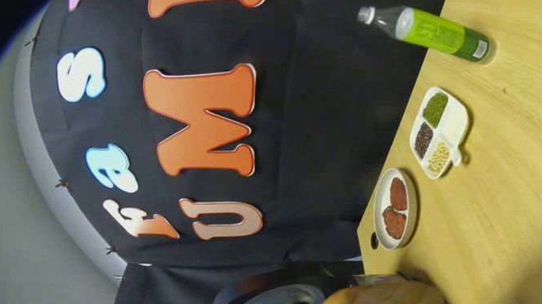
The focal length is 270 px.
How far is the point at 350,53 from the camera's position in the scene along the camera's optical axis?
0.527m

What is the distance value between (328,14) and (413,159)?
0.420m

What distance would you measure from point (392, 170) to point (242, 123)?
1.316 ft

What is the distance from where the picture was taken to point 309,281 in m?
0.363

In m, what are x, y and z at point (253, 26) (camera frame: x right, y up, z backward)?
(-0.059, 0.316, -0.513)

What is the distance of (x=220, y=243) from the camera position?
1.004 m

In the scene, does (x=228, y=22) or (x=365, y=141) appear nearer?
(x=228, y=22)

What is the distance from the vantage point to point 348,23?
48.3 centimetres

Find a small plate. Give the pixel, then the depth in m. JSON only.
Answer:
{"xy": [395, 206], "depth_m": 0.540}

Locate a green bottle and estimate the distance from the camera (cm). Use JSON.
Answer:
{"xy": [438, 31], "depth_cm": 25.2}

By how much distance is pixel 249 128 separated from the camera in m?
0.678

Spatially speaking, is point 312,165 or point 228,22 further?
point 312,165

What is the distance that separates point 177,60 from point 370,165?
2.066 ft

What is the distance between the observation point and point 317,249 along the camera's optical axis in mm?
1003

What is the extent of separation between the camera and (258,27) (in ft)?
1.688

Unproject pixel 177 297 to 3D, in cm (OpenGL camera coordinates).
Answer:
(-50.8, -73.8, -101.5)

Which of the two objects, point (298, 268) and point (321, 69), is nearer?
point (298, 268)

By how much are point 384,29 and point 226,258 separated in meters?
1.112

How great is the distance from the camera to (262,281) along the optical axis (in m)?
0.342
